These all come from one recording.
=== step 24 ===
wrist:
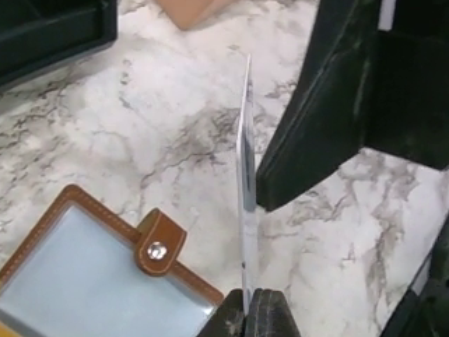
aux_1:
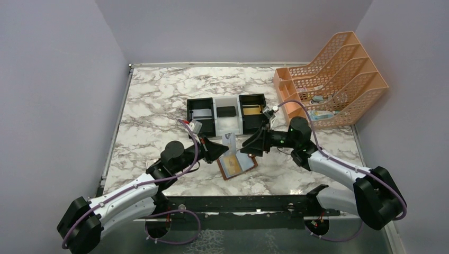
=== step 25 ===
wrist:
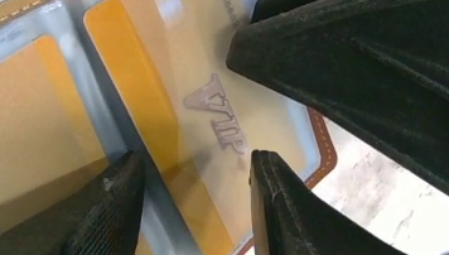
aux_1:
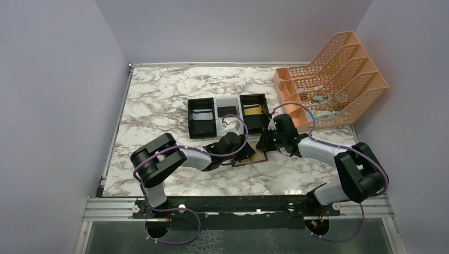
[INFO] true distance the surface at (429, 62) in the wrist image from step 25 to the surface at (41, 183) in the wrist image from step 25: 4 inches
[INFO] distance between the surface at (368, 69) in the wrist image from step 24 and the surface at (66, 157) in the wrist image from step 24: 8 inches
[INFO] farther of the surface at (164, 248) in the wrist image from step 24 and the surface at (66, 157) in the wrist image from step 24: the surface at (66, 157) in the wrist image from step 24
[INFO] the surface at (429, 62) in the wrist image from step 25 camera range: 5 inches
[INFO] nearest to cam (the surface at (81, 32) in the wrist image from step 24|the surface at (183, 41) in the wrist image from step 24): the surface at (81, 32) in the wrist image from step 24
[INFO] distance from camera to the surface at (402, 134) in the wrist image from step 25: 6 inches
